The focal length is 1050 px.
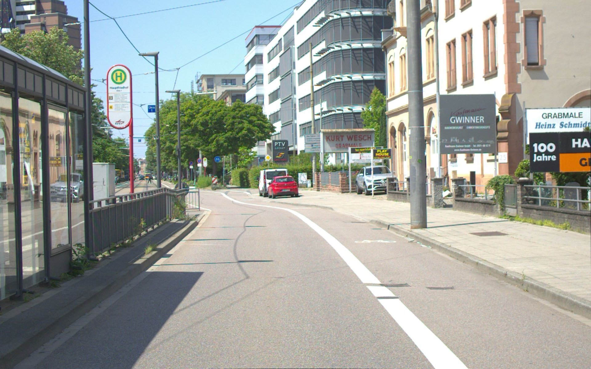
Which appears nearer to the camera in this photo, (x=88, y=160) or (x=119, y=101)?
(x=88, y=160)

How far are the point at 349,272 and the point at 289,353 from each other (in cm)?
743

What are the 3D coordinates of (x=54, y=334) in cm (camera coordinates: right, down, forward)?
(-213, 136, 941)

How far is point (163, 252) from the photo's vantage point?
18.7 m

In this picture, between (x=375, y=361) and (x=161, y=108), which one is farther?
(x=161, y=108)

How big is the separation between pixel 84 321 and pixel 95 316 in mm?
526

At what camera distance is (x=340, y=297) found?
13.0 meters

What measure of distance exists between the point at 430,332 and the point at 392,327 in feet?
1.57

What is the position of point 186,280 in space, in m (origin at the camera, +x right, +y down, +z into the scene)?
(-1.53, 1.41, 15.04)

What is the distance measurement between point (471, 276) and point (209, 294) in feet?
14.2

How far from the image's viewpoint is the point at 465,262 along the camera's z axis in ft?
59.3

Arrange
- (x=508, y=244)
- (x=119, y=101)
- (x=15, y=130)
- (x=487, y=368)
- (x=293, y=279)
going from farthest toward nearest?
(x=119, y=101)
(x=508, y=244)
(x=293, y=279)
(x=15, y=130)
(x=487, y=368)

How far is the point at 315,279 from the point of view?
15.2 m

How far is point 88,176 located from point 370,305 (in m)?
5.05

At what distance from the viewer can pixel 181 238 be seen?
22.7 meters

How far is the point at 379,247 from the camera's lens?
21306mm

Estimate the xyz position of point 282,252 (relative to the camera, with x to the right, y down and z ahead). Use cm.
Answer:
(-22, 136, 2006)

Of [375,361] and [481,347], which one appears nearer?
[375,361]

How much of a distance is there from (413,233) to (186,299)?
1307 centimetres

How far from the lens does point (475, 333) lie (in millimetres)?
10078

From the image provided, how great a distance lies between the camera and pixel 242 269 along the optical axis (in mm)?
16890

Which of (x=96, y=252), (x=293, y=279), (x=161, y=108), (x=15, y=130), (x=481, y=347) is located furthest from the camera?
(x=161, y=108)

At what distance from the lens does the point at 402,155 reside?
55.5m
